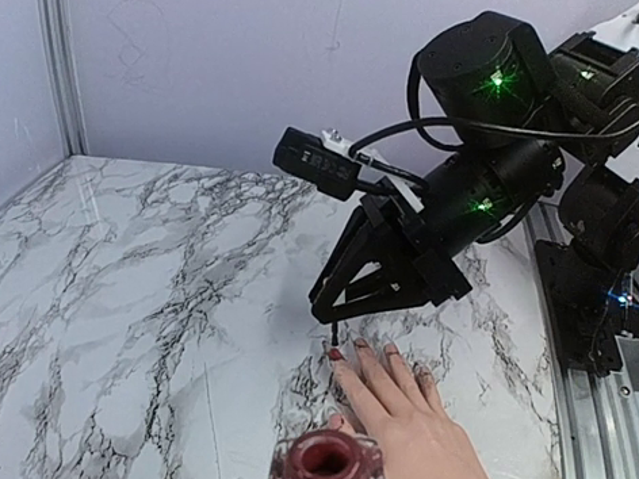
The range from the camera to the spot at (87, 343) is 36.7 centimetres.
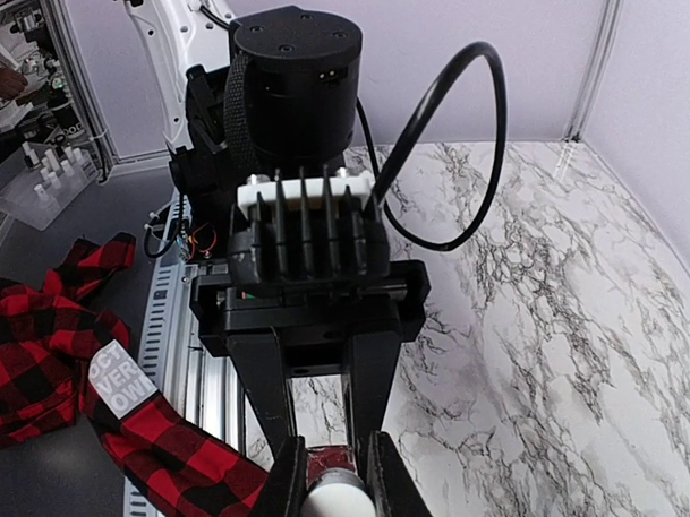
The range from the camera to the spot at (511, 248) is 52.6 centimetres.
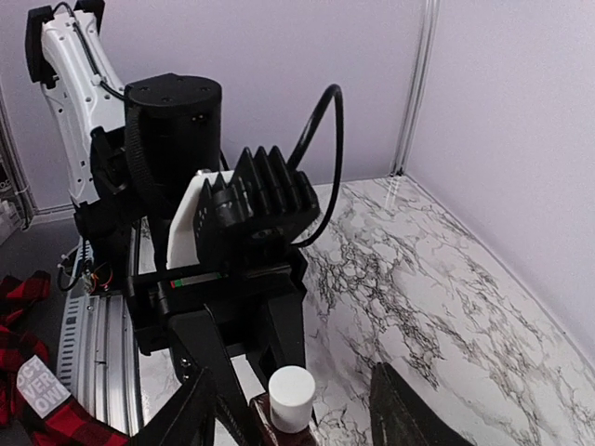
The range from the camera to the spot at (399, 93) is 79.9 centimetres.
